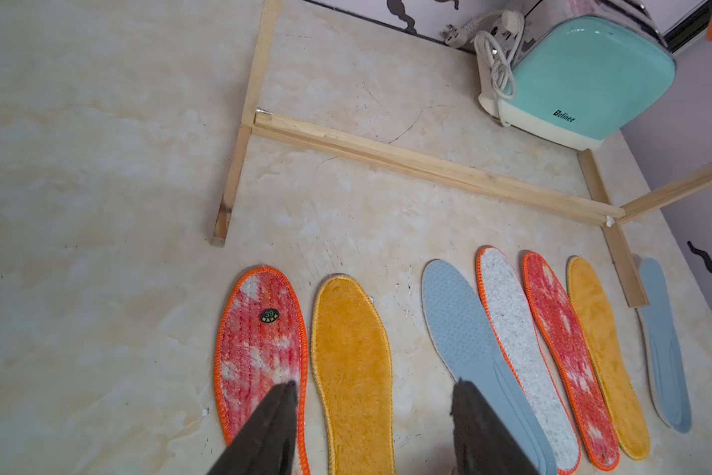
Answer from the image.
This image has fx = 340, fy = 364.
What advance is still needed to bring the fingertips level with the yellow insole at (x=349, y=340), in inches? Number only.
7.1
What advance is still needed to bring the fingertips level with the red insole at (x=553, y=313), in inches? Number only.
11.0
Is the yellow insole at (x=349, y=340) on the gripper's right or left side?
left
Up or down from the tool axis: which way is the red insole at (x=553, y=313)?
down
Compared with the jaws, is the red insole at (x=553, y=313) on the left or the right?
right
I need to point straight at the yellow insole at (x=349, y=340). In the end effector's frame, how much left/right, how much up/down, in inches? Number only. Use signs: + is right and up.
-0.7, -6.6
